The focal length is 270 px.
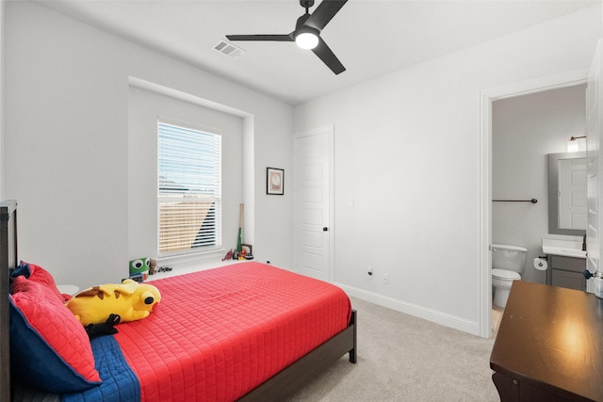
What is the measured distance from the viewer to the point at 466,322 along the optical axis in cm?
271

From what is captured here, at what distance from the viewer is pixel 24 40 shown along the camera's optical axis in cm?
214

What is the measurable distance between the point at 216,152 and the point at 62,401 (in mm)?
3139

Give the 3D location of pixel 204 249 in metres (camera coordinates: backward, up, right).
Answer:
(-3.70, -0.66, -1.30)

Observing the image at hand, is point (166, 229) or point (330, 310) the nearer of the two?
point (330, 310)

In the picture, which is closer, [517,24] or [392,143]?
[517,24]

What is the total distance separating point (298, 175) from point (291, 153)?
371mm

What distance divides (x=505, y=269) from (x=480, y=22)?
9.46 ft

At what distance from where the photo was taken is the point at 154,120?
3.15 meters

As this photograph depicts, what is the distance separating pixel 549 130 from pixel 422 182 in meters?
1.94

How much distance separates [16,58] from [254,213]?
8.75ft

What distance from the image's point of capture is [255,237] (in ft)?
12.7

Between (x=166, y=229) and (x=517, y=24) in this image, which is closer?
(x=517, y=24)

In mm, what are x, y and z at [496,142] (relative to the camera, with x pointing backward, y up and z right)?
(-3816, 813, 2708)

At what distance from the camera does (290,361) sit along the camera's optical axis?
1699mm

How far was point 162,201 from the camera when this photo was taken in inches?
129

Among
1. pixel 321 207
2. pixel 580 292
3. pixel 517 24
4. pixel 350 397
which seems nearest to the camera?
pixel 580 292

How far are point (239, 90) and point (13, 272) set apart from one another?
119 inches

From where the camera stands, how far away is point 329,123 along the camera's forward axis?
3.93m

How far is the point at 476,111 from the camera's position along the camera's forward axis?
8.69ft

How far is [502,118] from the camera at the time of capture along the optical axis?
3.77m

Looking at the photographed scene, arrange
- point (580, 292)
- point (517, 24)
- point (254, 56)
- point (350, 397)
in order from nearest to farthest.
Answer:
1. point (580, 292)
2. point (350, 397)
3. point (517, 24)
4. point (254, 56)

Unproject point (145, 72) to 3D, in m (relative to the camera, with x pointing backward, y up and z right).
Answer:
(-2.79, 1.32, -1.59)
